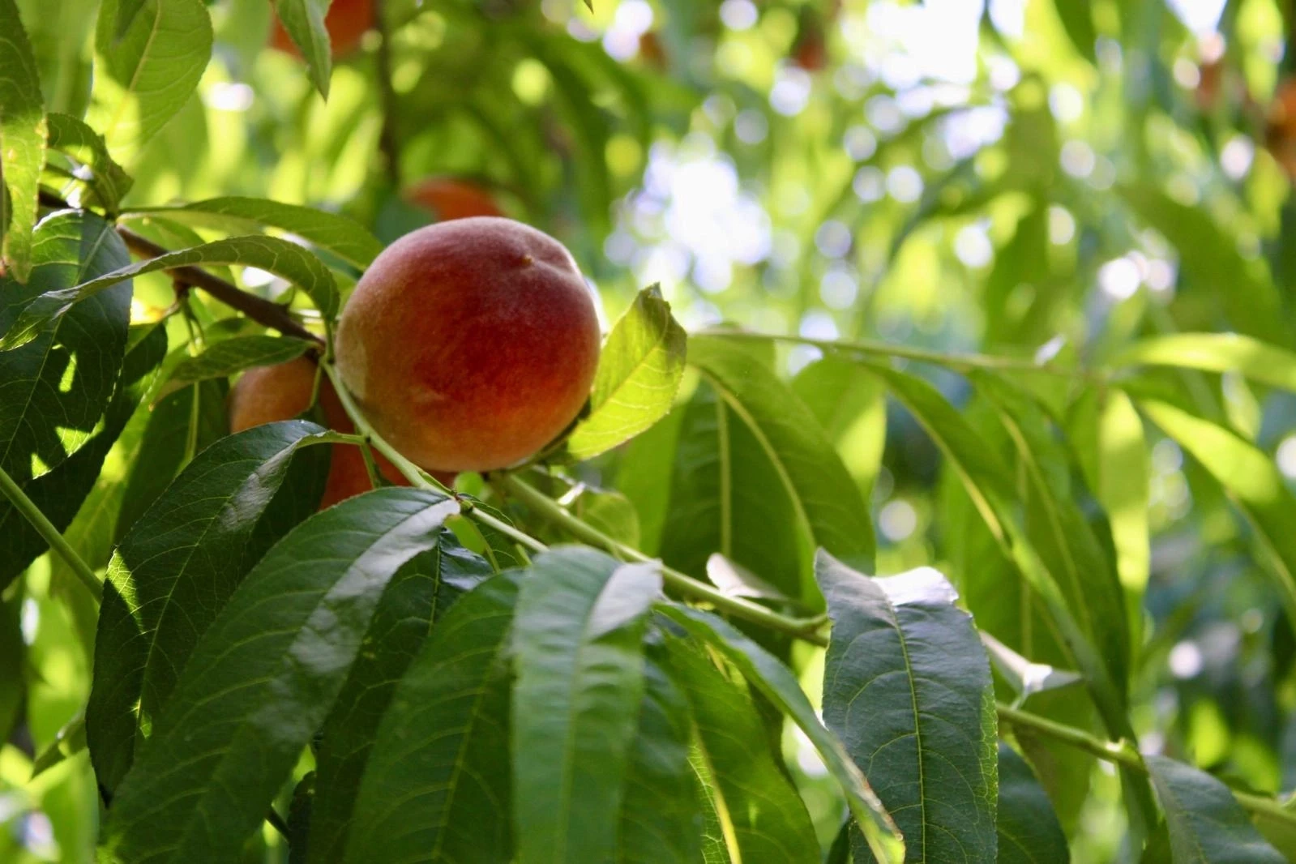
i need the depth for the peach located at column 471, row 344 52.8 cm
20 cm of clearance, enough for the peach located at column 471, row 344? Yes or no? Yes
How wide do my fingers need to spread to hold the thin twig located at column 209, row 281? 0.4 cm
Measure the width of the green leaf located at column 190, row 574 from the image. 2.9 cm
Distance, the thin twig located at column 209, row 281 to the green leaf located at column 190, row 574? 12.0 cm
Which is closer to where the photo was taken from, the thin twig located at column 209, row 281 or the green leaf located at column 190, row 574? The green leaf
